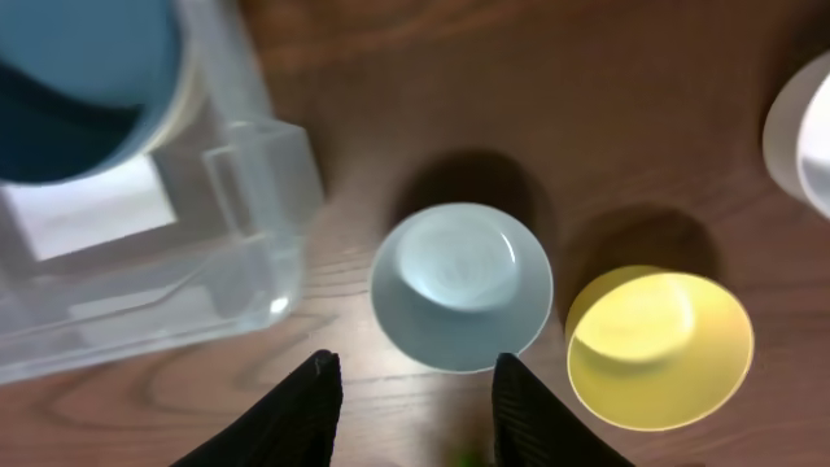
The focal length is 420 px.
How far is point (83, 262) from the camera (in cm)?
33.6
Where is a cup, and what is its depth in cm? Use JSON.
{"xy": [462, 276], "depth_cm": 31.9}
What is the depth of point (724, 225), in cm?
29.8
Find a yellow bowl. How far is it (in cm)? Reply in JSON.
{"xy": [658, 328], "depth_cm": 31.8}
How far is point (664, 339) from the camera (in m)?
0.32
